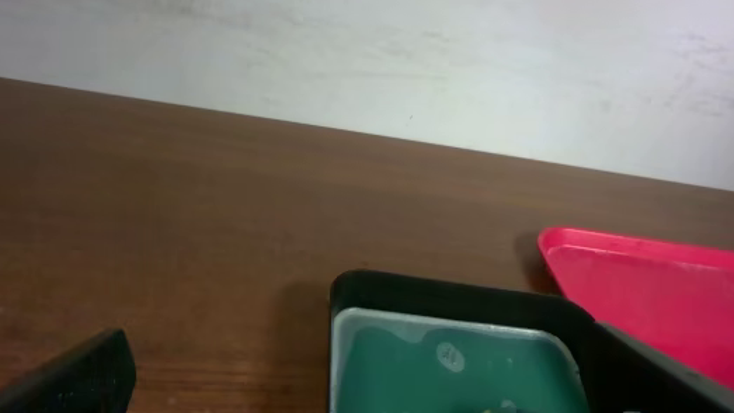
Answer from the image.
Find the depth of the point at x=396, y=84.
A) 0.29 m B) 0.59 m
B
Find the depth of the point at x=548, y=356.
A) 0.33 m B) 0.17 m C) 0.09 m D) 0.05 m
A
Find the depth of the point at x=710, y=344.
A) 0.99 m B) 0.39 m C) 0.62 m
B
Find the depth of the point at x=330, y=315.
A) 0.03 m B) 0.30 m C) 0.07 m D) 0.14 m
B
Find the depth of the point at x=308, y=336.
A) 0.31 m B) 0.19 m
A
